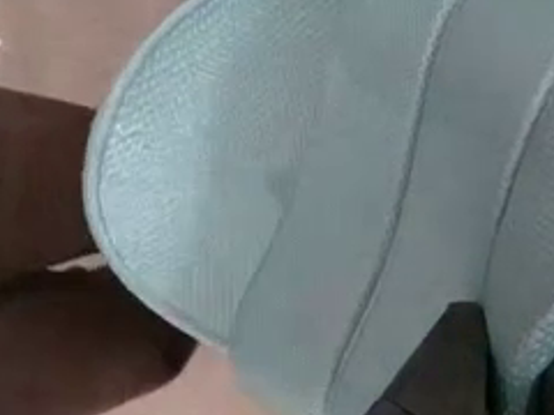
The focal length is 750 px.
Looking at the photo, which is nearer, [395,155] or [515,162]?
[515,162]

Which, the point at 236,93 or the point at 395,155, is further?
the point at 236,93

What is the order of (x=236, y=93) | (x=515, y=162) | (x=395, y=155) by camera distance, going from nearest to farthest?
(x=515, y=162)
(x=395, y=155)
(x=236, y=93)

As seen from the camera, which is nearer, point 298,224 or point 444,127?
point 444,127

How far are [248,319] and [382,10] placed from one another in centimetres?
6.3

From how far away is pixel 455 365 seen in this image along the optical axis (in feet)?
0.269

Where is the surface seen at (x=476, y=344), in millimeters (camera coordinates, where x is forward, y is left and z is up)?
(88, -24, -17)

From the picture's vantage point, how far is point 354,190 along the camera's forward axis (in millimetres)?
128

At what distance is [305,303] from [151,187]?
44 millimetres

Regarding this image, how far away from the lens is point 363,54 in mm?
128

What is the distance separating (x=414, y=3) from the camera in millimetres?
120

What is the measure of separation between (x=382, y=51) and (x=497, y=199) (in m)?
0.037

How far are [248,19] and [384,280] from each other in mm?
59

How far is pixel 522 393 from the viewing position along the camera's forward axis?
8.1 centimetres

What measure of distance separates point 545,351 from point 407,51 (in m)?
0.057

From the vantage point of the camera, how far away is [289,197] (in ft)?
0.472

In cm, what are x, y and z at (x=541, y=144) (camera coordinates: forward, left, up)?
(9.5, -3.5, 0.8)

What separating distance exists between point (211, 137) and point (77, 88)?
1.681 m

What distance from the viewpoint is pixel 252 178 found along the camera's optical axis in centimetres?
15.1

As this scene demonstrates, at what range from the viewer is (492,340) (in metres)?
0.090

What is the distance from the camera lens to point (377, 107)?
125 mm

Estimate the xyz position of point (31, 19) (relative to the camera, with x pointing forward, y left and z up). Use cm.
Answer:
(183.1, 53.7, 42.4)

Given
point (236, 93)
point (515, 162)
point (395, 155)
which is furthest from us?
point (236, 93)
